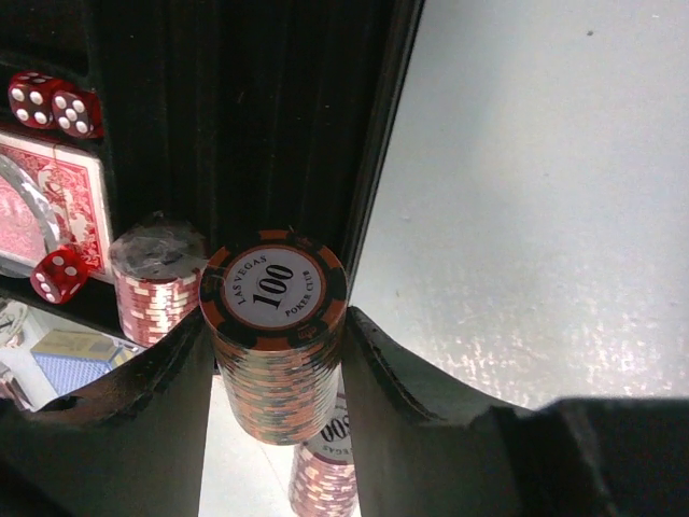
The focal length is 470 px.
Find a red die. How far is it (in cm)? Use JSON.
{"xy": [58, 277], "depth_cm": 20.6}
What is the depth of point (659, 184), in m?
0.140
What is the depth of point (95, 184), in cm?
18.4
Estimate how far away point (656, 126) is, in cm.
13.3
